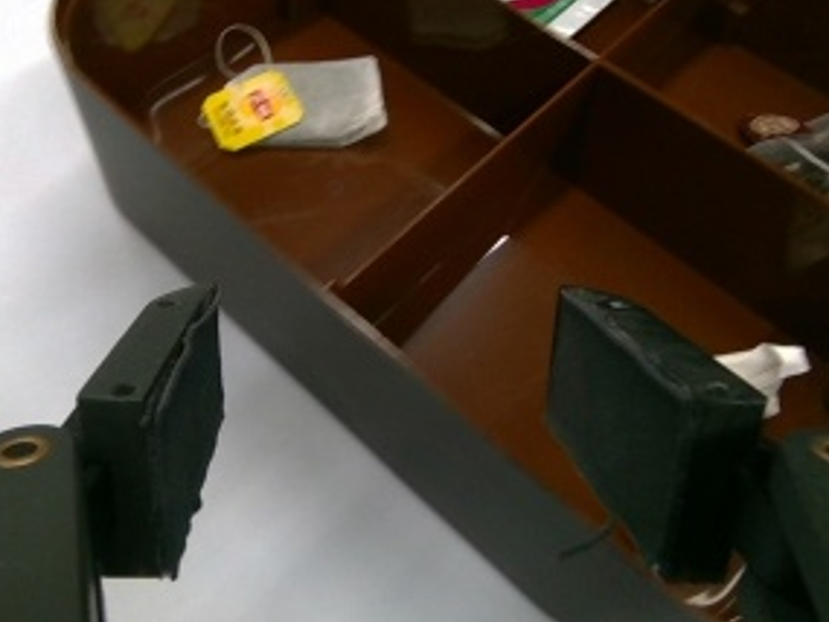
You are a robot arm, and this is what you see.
Question: Looking at the yellow tag at (251, 108), how wide is it?
Answer: 1.3 inches

Question: What depth would a depth sensor at the camera report for the yellow tag at (251, 108)?
Answer: 9.0 inches

